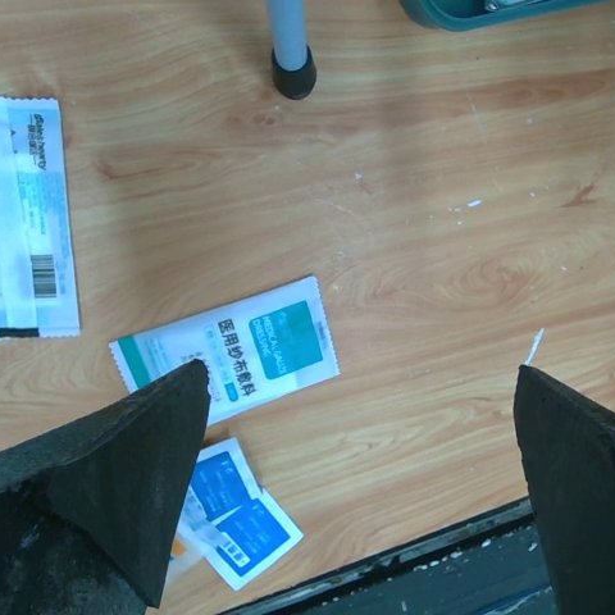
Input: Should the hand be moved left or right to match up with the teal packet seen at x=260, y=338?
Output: Left.
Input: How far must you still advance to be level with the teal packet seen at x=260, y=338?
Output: Approx. 9 centimeters.
